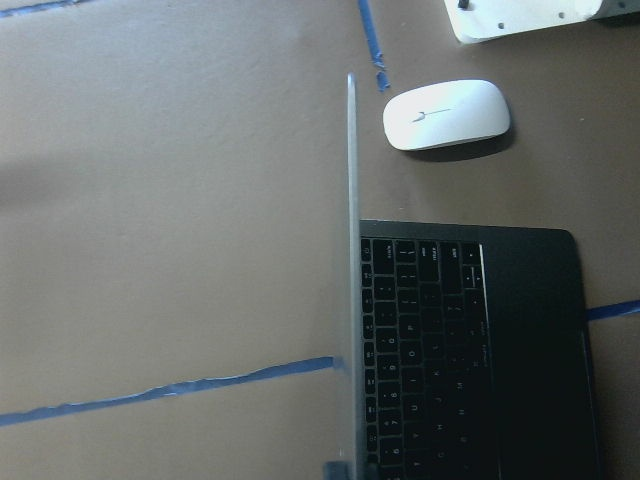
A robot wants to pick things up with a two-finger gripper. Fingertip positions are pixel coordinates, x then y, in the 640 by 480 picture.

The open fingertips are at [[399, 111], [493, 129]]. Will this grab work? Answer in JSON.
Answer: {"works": false, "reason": "too_narrow"}

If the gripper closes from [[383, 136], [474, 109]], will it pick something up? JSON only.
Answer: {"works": false, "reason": "finger_hits_object"}

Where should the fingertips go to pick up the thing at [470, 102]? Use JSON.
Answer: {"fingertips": [[436, 82], [454, 160]]}

